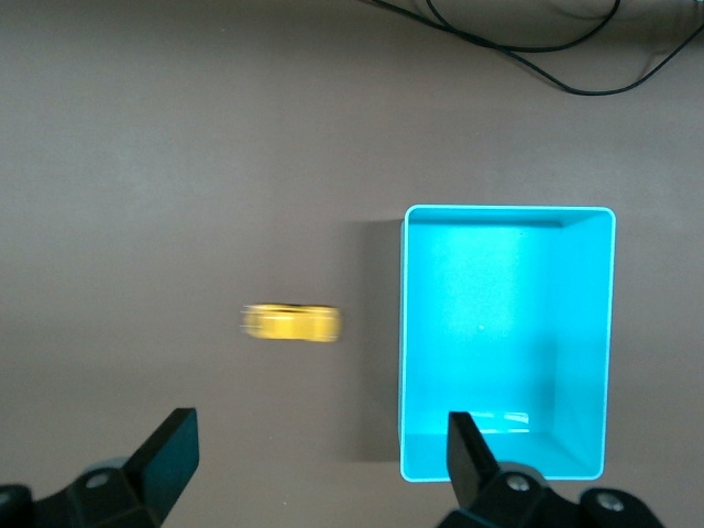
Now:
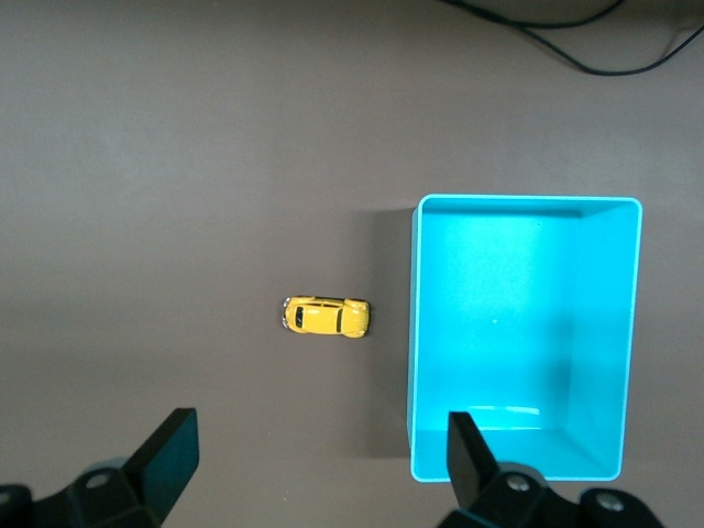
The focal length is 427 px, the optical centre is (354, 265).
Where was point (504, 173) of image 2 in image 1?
[490, 186]
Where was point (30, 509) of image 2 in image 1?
on the gripper
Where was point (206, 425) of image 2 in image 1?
[202, 428]
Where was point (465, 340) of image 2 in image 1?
[454, 346]
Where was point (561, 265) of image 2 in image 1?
[546, 274]
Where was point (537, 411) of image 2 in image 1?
[525, 415]
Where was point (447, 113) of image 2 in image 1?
[436, 129]
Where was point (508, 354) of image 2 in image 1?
[496, 360]
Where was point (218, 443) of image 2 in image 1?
[214, 446]
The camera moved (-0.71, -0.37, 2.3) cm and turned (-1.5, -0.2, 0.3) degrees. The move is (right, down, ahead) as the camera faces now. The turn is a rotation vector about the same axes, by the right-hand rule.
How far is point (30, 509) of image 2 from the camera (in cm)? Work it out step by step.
Match in image 1: it moves with the camera, so can't triangulate
Depth by eye ≈ 10.1 cm
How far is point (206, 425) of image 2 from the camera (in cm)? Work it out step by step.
Match in image 1: (202, 428)
Lens distortion: small
Without the rotation = (202, 428) rotated by (1.5, 0.2, -0.3) degrees = (206, 416)
Shift in y = 416 - 425 = -9 px, too small to triangulate
Depth by eye ≈ 56.7 cm
